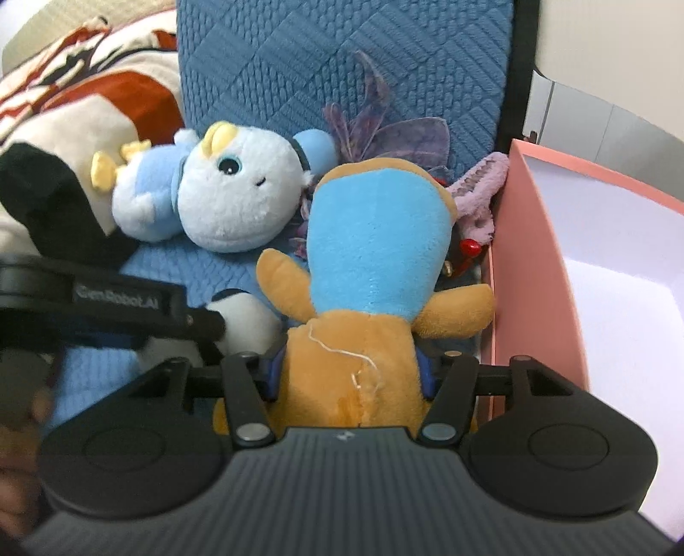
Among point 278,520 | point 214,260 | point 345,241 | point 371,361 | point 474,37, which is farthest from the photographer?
point 214,260

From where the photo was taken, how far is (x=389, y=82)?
250 mm

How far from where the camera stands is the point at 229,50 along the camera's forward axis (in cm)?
26.0

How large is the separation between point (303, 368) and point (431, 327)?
6.0 cm

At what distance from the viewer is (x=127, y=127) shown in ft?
0.952

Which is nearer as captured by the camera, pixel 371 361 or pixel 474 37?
pixel 371 361

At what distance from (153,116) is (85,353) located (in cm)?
30.5

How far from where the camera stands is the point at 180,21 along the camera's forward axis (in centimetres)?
23.8

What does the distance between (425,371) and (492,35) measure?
0.264 meters

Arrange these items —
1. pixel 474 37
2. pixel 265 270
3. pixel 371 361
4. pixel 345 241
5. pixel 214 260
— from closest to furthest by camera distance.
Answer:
pixel 371 361 → pixel 345 241 → pixel 265 270 → pixel 474 37 → pixel 214 260

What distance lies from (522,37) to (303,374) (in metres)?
0.291

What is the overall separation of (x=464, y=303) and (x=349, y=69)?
239 mm

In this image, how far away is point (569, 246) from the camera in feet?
0.904

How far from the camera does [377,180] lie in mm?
142

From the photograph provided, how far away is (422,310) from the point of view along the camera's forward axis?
0.426 ft

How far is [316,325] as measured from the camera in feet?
0.378

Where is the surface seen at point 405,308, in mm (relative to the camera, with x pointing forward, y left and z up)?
(123, -25, -17)

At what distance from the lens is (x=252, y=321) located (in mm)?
195

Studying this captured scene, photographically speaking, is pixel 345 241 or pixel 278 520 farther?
pixel 345 241

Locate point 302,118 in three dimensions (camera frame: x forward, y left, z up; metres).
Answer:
(0.302, 0.043, 0.154)

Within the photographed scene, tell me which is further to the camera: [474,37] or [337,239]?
[474,37]

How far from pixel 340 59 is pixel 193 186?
0.177m

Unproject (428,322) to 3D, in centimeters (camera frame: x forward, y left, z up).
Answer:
(12.9, -3.7, -2.5)
